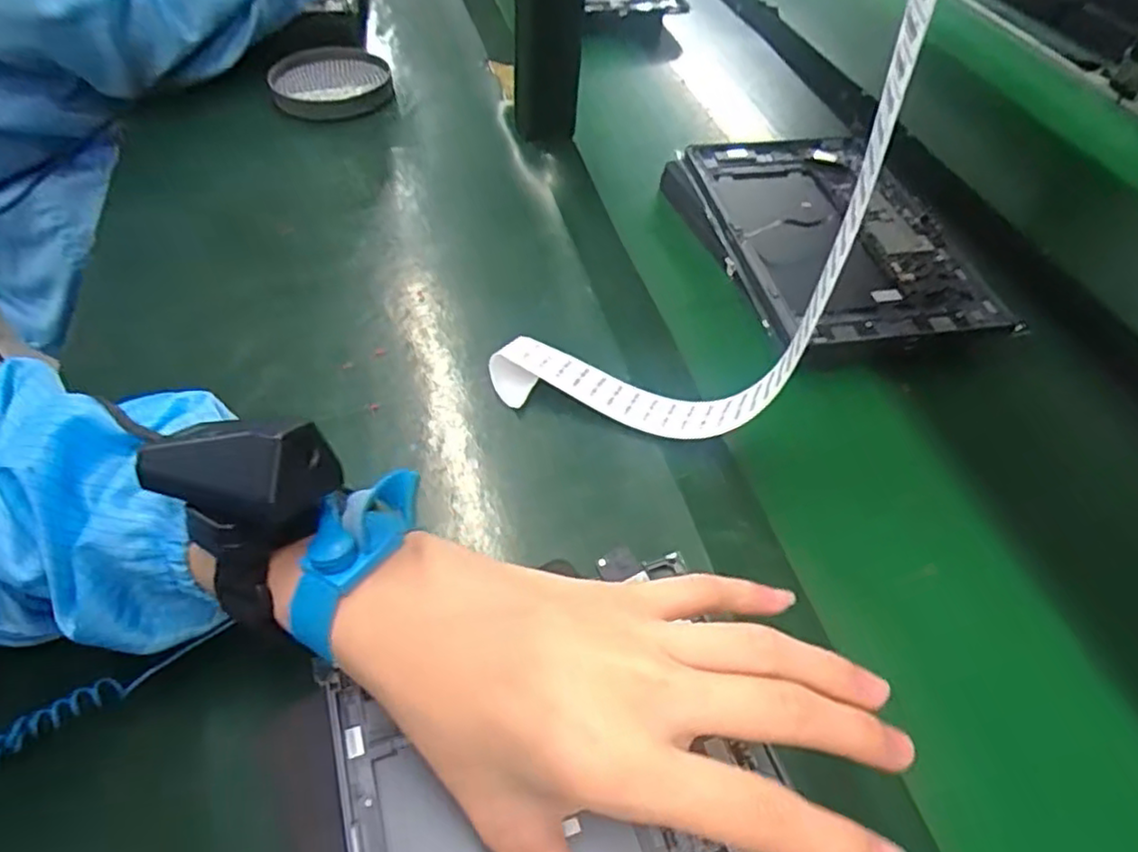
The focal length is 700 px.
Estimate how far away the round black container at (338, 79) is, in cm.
71.7
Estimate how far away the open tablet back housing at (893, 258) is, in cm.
54.8
